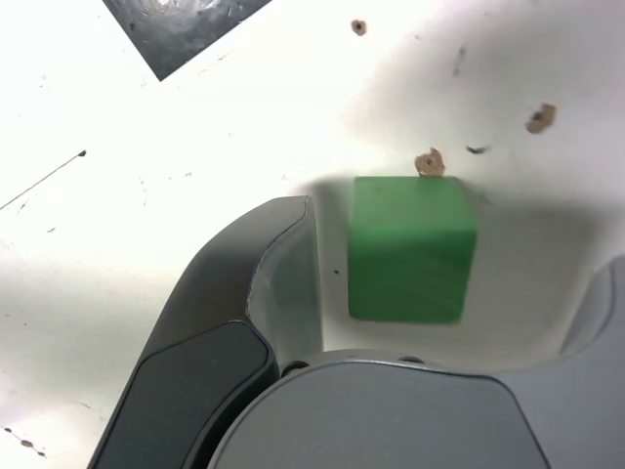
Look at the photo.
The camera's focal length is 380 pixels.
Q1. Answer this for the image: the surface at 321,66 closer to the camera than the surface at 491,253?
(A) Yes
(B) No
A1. (A) Yes

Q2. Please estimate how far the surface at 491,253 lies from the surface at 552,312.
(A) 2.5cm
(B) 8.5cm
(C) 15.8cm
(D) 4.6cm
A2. (D) 4.6cm

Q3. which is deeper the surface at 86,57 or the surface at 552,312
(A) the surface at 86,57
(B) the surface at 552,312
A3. (B) the surface at 552,312

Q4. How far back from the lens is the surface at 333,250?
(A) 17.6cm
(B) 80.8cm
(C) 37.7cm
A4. (A) 17.6cm

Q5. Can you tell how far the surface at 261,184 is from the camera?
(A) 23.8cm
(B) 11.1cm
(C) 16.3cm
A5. (C) 16.3cm

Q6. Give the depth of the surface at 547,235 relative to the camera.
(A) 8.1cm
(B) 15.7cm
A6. (B) 15.7cm

